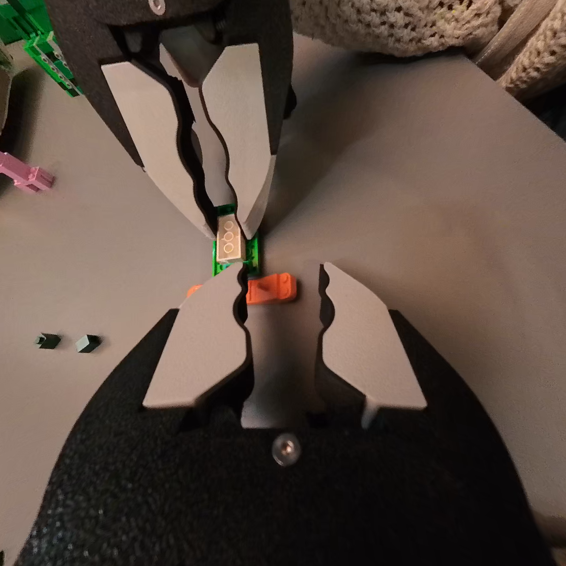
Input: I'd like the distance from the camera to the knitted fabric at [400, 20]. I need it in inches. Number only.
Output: 6.5
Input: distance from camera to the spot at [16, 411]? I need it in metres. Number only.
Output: 0.163
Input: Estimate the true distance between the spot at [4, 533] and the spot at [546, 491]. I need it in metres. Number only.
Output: 0.277
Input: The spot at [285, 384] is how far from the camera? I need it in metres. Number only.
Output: 0.134
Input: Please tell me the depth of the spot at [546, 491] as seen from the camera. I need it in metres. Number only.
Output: 0.099
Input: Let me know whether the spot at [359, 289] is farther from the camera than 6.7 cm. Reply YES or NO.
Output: YES
